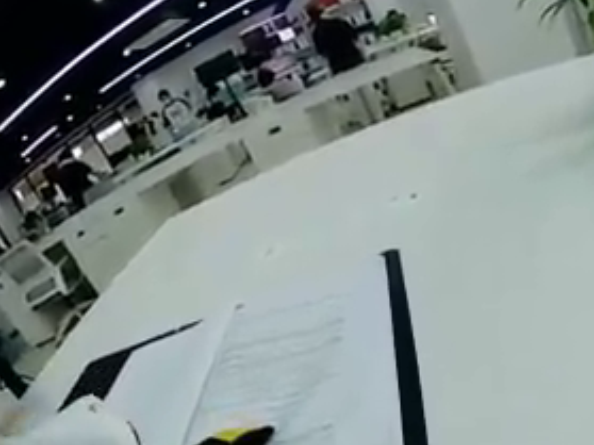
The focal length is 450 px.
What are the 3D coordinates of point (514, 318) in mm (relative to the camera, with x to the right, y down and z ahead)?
(168, 68, 313)

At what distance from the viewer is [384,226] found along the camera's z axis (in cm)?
56.5

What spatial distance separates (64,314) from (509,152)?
11.281 feet

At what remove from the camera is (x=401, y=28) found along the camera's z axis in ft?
17.152

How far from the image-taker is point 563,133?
1.920 feet

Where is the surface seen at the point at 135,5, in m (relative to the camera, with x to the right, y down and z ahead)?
(-1.876, -2.682, 4.722)

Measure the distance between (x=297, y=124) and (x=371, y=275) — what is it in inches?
82.96

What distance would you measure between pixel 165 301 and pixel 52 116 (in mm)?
6077

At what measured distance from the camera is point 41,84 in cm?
498.8

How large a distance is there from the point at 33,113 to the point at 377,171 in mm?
6236

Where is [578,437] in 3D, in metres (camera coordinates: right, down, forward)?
(0.162, 0.113, 0.197)

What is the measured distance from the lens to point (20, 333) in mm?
3380

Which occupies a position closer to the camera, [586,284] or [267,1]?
[586,284]

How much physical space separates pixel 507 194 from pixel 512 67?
2.455 m

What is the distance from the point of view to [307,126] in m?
2.467

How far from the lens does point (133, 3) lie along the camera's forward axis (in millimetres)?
4668

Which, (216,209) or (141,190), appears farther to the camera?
(141,190)

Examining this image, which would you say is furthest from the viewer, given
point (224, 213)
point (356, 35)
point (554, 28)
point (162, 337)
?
point (356, 35)

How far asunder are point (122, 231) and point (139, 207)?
191 mm

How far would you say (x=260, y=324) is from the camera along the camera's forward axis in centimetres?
46.2

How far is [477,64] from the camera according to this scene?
2.498 m

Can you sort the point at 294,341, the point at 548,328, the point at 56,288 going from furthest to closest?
the point at 56,288, the point at 294,341, the point at 548,328

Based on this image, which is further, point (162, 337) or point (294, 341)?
point (162, 337)
